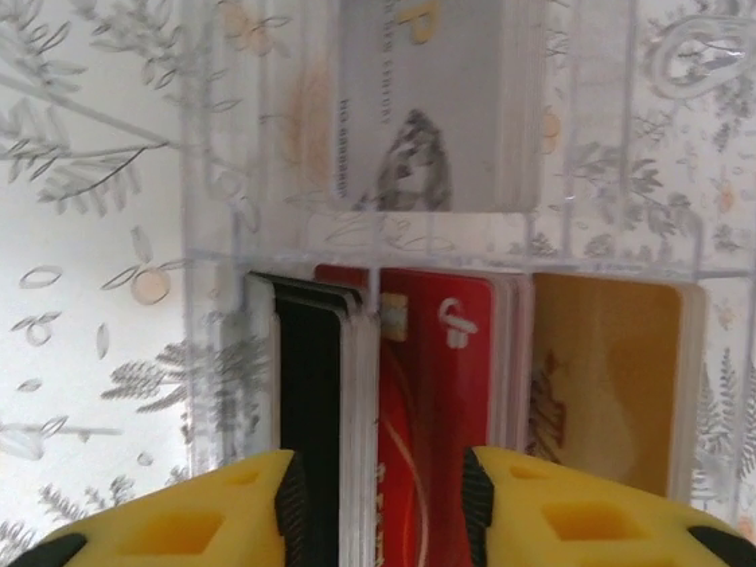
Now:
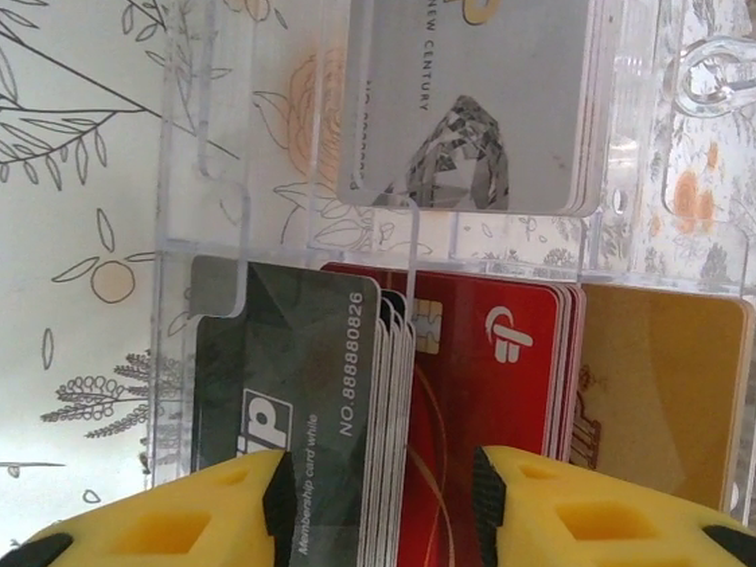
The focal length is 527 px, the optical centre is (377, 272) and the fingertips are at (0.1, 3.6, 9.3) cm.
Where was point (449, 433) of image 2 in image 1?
[418, 413]
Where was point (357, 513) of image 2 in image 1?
[336, 487]
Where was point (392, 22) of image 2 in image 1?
[357, 48]
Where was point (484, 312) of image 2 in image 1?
[438, 303]
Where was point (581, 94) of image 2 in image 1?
[503, 102]
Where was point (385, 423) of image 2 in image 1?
[354, 403]
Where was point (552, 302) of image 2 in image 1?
[489, 293]
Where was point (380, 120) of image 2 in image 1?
[354, 135]
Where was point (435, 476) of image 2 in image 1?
[404, 449]
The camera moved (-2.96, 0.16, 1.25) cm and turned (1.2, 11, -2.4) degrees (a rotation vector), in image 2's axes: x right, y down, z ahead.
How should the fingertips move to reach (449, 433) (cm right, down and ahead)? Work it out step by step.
Same point in image 1: (418, 413)
Lens distortion: small
With the camera's turn undone = (418, 413) rotated by (-1.2, -11, 2.4) degrees = (310, 425)
Parallax in x = 310 - 449 = -139 px
Pixels from centre = 310 - 377 = -67 px
Depth = (focal length * move right - pixels from centre * move ahead) / parallax = (527 * (-2.96) - (-67) * 1.25) / (-139) = (-1559.92 - (-83.75)) / (-139) = -1476.17 / (-139) = 10.6 cm
Right of the camera = (x - centre x) * depth / focal length = (449 - 377) * 10.6 / 527 = 1.4 cm
Down from the camera = (y - centre y) * depth / focal length = (433 - 272) * 10.6 / 527 = 3.2 cm
From the fingertips = (right, down, depth) - fingertips = (1.4, 3.2, 10.6) - (0.1, 3.6, 9.3) = (1.3, -0.4, 1.3) cm
Between the fingers? maybe
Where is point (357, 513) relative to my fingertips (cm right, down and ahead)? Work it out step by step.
Same point in image 1: (336, 487)
Lens distortion: small
With the camera's turn undone = (336, 487) rotated by (-1.2, -11, 2.4) degrees = (221, 504)
Parallax in x = 221 - 357 = -136 px
Pixels from centre = 221 - 377 = -156 px
Depth = (focal length * move right - pixels from centre * move ahead) / parallax = (527 * (-2.96) - (-156) * 1.25) / (-136) = (-1559.92 - (-195)) / (-136) = -1364.92 / (-136) = 10.0 cm
Right of the camera = (x - centre x) * depth / focal length = (357 - 377) * 10.0 / 527 = -0.4 cm
Down from the camera = (y - centre y) * depth / focal length = (513 - 272) * 10.0 / 527 = 4.6 cm
From the fingertips = (right, down, depth) - fingertips = (-0.4, 4.6, 10.0) - (0.1, 3.6, 9.3) = (-0.5, 1.0, 0.7) cm
Between the fingers? maybe
